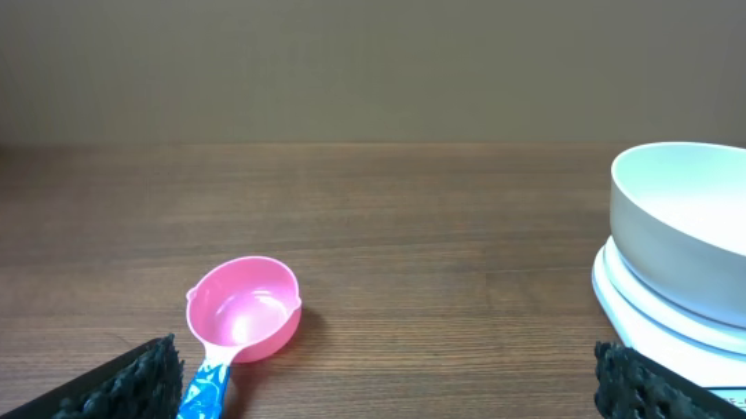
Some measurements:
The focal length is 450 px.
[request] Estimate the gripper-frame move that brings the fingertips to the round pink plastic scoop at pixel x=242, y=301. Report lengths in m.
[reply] In the tool frame, the offset from the fingertips to the round pink plastic scoop at pixel x=242, y=301 is 0.116 metres to the left, 0.135 metres down and 0.196 metres forward.
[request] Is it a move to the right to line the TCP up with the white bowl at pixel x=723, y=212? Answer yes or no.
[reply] Yes
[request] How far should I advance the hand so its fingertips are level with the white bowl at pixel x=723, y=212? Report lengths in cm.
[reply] Along the gripper's pointing direction, the white bowl at pixel x=723, y=212 lies ahead of the fingertips by 25.0 centimetres.
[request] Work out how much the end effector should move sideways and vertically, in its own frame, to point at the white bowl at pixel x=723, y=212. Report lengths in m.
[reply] Aligning the claw with the white bowl at pixel x=723, y=212 in the tool frame takes 0.262 metres to the right and 0.088 metres down.
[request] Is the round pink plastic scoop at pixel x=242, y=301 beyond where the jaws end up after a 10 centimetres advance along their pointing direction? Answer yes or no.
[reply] Yes
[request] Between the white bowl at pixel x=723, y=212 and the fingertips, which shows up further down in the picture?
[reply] In the picture, the fingertips appear further down.
